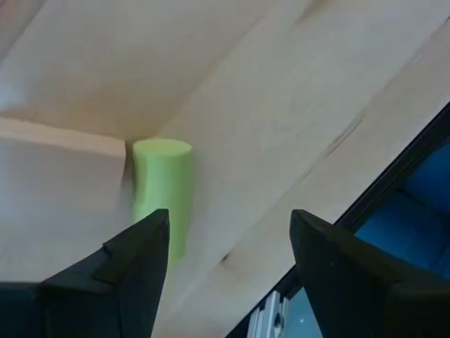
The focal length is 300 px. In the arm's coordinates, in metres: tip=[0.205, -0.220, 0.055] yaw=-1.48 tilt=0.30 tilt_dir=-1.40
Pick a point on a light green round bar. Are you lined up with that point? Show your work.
Light green round bar: at (162, 155)
Where the gripper would land: (197, 176)
Error right in the picture ≈ -0.018 m
Error up in the picture ≈ 0.015 m
Picture right, in the arm's axes = (cos(yaw), sin(yaw)) = (cos(-1.48), sin(-1.48)) = (0.091, -0.996)
Picture up, in the arm's axes = (-sin(yaw), cos(yaw)) = (0.996, 0.091)
Move = error right · picture right + error up · picture up = -0.018 · (0.091, -0.996) + 0.015 · (0.996, 0.091) = (0.013, 0.019) m
Goal = tip + move = (0.205, -0.220) + (0.013, 0.019) = (0.218, -0.201) m
Length of the move = √(0.013² + 0.019²) = 0.023 m
Lined up (within 0.02 m)? 0.023 ≥ 0.02, so no
